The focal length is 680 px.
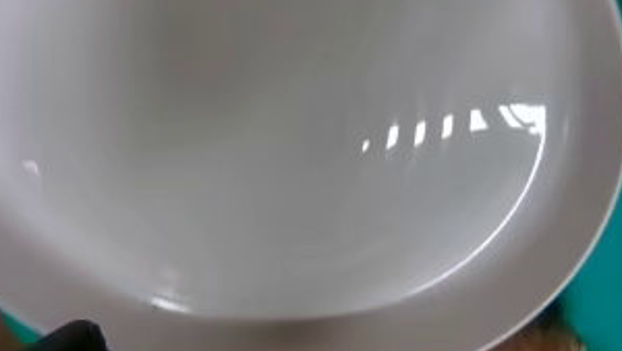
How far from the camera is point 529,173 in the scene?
17.3 centimetres

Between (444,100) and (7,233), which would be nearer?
(444,100)

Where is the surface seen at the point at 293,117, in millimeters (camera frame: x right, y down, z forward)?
(-4, -15, 176)

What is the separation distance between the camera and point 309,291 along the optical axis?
216mm

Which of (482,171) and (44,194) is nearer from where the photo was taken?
(482,171)

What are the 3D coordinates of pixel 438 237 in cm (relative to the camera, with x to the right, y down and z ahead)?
(3.7, 1.8, 19.4)

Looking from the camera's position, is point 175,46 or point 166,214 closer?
point 175,46

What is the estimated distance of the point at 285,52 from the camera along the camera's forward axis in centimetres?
16.5

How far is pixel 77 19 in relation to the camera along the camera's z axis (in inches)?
6.46

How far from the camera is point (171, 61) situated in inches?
6.66

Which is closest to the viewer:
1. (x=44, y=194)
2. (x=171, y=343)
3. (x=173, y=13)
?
(x=173, y=13)

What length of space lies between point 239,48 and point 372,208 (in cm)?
5.9

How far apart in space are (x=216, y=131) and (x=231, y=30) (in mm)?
30

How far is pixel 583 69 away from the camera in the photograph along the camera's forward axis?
0.15 metres

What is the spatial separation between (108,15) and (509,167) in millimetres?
106

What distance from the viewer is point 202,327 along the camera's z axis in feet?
0.74

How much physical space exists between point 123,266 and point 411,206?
9.0cm

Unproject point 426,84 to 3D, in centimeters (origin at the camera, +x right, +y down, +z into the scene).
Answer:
(2.9, -2.3, 16.5)

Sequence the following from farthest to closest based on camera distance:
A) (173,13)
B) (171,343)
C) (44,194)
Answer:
(171,343)
(44,194)
(173,13)

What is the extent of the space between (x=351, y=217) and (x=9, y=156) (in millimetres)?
93

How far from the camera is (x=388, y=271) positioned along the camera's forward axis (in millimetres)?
206

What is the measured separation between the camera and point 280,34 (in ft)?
0.53

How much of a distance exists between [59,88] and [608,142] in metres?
0.14
